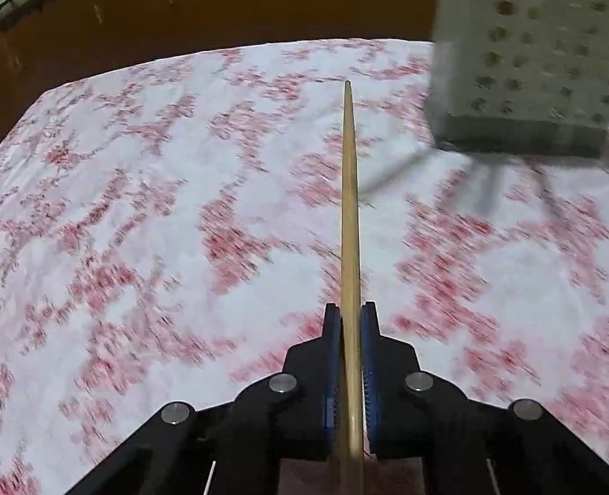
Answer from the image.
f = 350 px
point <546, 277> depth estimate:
130 millimetres
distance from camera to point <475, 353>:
118 millimetres
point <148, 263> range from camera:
158 millimetres
